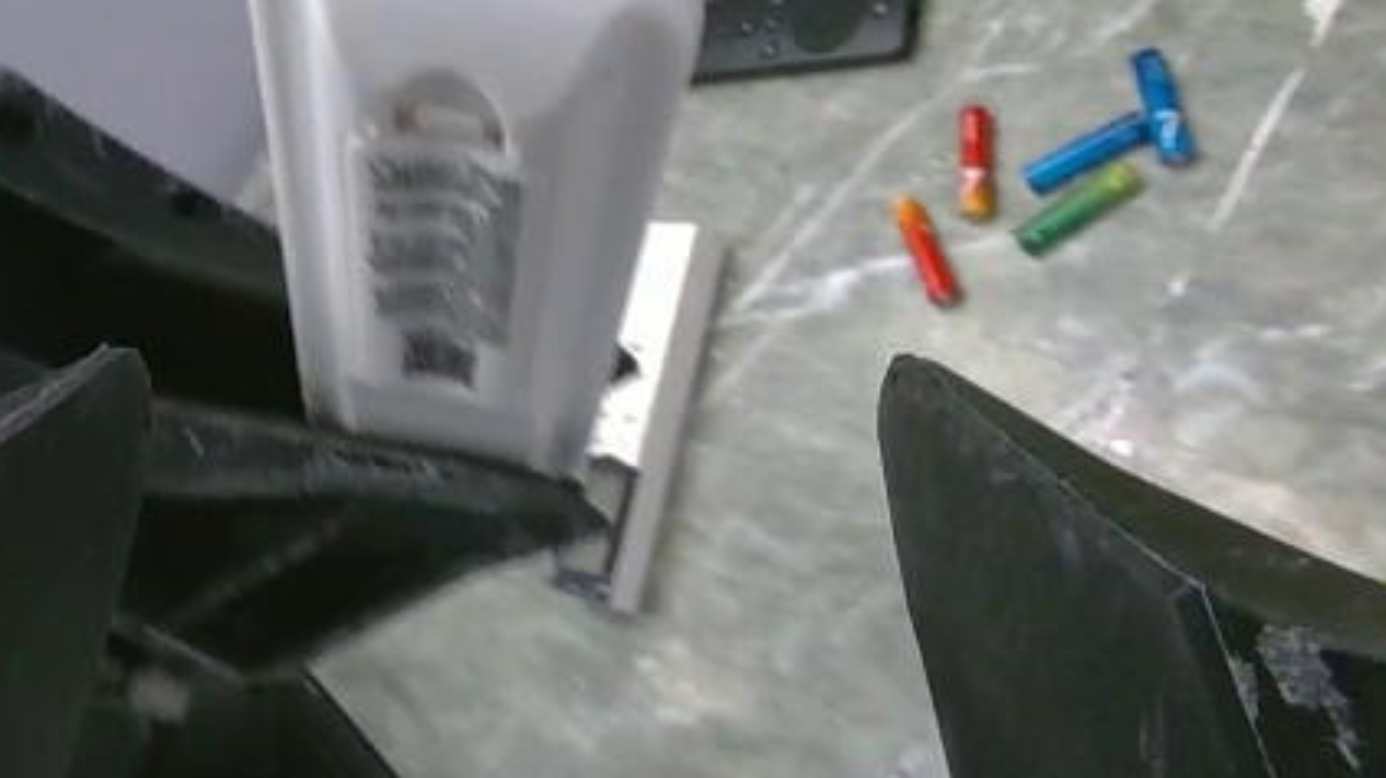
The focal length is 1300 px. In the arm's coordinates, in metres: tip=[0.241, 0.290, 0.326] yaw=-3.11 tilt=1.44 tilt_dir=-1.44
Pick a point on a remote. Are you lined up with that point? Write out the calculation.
Remote: pixel (451, 198)
Going straight down, the gripper lands at: (1223, 732)
Offset right in the picture ≈ -0.002 m
Offset up in the picture ≈ 0.021 m
Picture right, in the arm's axes = (cos(yaw), sin(yaw)) = (cos(-3.11), sin(-3.11)) = (-1.000, -0.032)
Picture up, in the arm's axes = (-sin(yaw), cos(yaw)) = (0.032, -1.000)
Move = offset right × picture right + offset up × picture up = -0.002 × (-1.000, -0.032) + 0.021 × (0.032, -1.000) = (0.003, -0.021) m
Goal = tip + move = (0.241, 0.290) + (0.003, -0.021) = (0.244, 0.269) m
Length of the move = √(0.003² + (-0.021)²) = 0.021 m
Lined up (within 0.02 m)? 0.021 ≥ 0.02, so no
